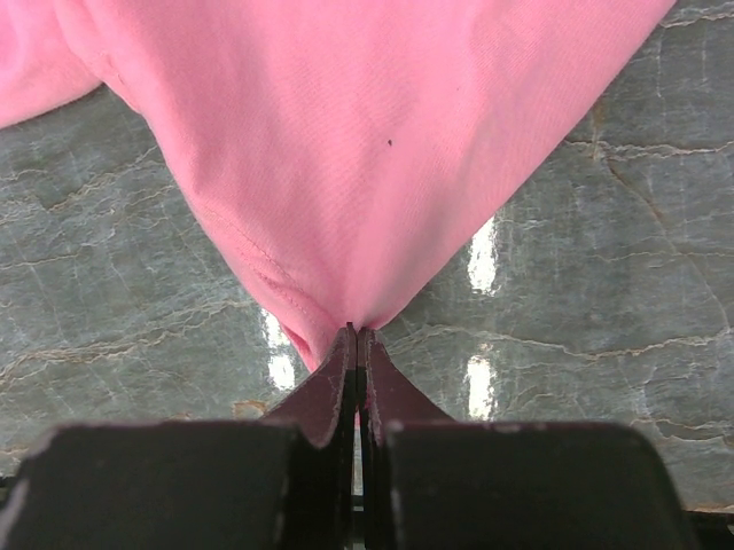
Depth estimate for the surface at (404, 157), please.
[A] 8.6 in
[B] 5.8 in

[B] 5.8 in

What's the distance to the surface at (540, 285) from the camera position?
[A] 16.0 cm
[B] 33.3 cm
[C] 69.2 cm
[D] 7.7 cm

[A] 16.0 cm

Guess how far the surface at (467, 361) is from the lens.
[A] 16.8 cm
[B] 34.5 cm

[A] 16.8 cm

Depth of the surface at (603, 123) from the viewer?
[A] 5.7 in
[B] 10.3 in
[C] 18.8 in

[A] 5.7 in

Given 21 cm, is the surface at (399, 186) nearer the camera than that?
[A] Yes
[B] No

[A] Yes

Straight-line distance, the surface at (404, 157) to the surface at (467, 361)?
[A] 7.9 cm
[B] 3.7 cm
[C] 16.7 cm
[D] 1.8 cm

[A] 7.9 cm

